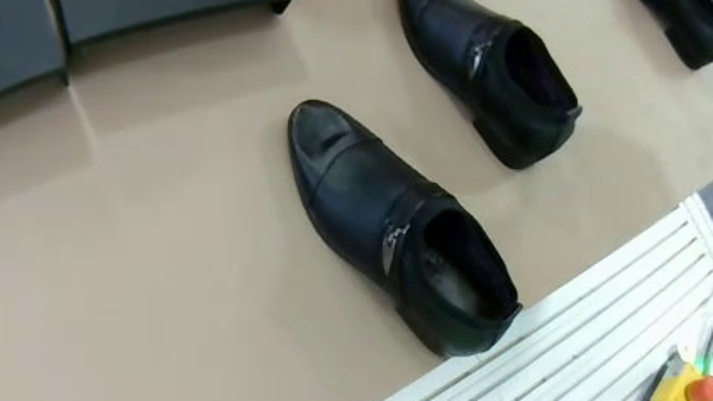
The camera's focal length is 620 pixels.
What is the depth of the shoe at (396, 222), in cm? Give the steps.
Actual span: about 9.6 cm
Opposite edges: (354, 264), (435, 185)
Span in the image = sqrt((435 - 354)^2 + (264 - 185)^2) = 113 px
Distance = focal length * actual span / span in the image = 620 * 9.6 / 113 = 52.7 cm
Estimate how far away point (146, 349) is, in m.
0.480
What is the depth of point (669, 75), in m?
0.776
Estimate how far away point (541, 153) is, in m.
0.594
